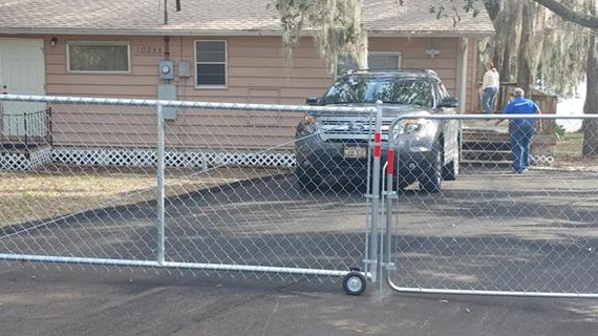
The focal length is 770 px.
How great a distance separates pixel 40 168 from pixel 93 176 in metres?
2.05

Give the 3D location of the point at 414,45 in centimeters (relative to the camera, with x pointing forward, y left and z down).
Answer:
(1600, -239, -252)

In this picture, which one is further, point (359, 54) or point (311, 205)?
point (359, 54)

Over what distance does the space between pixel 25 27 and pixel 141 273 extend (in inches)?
424

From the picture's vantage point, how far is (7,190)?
11.6 m

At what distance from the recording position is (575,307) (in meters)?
6.04

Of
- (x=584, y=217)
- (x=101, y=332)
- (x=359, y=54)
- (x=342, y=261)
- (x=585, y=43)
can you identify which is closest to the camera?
(x=101, y=332)

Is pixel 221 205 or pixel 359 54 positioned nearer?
pixel 221 205

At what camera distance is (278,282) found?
6.54 meters

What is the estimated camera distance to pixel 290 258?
7413mm

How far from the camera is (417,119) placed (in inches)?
225

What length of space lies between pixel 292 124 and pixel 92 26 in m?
4.61

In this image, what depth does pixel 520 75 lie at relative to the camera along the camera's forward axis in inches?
904

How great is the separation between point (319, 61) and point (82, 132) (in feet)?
17.0

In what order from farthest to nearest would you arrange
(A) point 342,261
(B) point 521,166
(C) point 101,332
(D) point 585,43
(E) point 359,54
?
(D) point 585,43 > (E) point 359,54 > (B) point 521,166 > (A) point 342,261 > (C) point 101,332

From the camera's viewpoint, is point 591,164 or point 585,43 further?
point 585,43

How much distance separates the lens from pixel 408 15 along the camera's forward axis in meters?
16.2

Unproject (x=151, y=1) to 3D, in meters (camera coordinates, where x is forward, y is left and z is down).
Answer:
(17.20, 3.29, -3.71)

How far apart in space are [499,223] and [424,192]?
1402mm

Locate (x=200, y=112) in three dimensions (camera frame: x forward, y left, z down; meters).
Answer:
(16.65, 2.12, -1.19)

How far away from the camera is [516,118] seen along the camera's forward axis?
211 inches

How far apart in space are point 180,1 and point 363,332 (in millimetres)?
13117

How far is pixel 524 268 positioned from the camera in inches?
278
